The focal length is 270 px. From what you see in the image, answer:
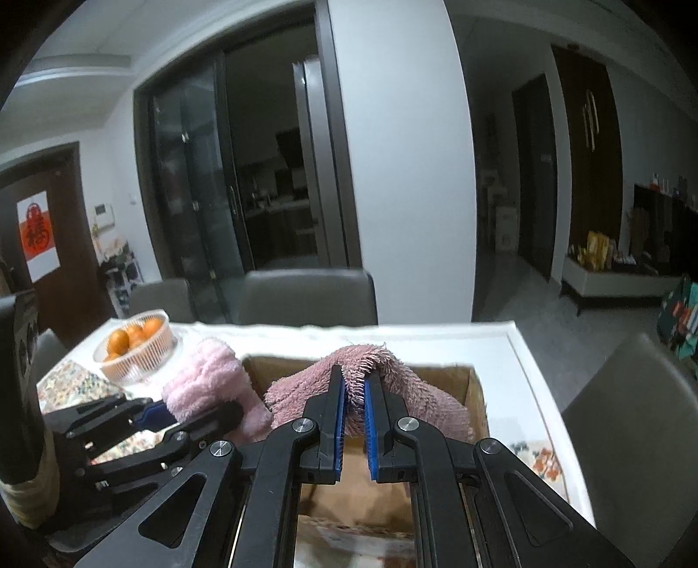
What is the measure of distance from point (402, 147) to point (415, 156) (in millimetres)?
75

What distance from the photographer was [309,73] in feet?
3.715

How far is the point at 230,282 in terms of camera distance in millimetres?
1764

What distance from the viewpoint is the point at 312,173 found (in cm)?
146.2

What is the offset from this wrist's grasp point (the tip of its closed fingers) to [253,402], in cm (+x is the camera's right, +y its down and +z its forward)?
(-6.2, 2.6, 2.0)

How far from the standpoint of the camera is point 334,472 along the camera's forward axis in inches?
2.52

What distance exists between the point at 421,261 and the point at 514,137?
105.67 inches

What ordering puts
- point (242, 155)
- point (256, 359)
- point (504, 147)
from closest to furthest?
point (256, 359) → point (504, 147) → point (242, 155)

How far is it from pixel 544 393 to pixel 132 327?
948 millimetres

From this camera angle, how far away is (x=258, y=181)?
341.6 centimetres

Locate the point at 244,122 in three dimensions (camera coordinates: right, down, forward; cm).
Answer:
(-149.8, -246.5, 290.3)

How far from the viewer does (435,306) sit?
56.56 inches

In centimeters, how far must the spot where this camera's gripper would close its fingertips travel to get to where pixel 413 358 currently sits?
36.4

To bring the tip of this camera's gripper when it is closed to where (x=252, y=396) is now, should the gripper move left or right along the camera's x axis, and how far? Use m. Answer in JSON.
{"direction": "left", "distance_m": 0.063}

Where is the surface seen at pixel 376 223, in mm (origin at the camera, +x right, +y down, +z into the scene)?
(118, -380, 1290)

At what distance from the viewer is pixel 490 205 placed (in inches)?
120.50

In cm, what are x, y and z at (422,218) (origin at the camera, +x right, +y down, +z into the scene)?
(33.7, -40.0, 123.2)

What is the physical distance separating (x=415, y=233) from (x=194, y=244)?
59.55 inches

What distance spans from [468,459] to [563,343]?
1.989 m

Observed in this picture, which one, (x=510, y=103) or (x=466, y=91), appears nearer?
(x=466, y=91)

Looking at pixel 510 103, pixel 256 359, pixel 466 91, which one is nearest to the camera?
pixel 256 359

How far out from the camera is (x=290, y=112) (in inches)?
110.60

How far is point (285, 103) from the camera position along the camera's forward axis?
8.967 ft

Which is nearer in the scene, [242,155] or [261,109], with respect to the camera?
[261,109]

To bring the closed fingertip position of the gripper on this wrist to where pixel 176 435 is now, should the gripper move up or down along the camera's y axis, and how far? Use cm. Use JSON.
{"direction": "down", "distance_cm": 3.2}

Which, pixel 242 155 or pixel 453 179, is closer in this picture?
pixel 453 179

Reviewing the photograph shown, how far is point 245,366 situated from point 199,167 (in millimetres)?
1729
